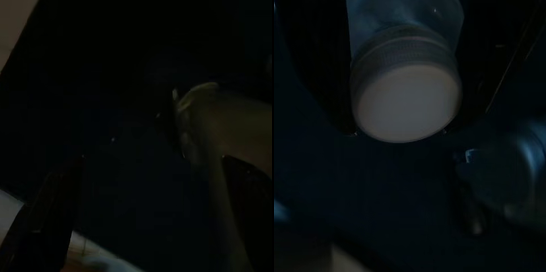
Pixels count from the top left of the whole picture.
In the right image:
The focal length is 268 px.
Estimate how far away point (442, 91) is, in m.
0.07
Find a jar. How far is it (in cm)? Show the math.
Pixel: (405, 90)
Opposite edges: (351, 69), (456, 69)
Size in the image = 456 - 351 = 105 px
True size ≈ 2.9 cm
Distance from the camera = focal length × true size / size in the image = 268 × 2.9 / 105 = 7.4 cm
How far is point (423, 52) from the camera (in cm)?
6.7
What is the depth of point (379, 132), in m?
0.09
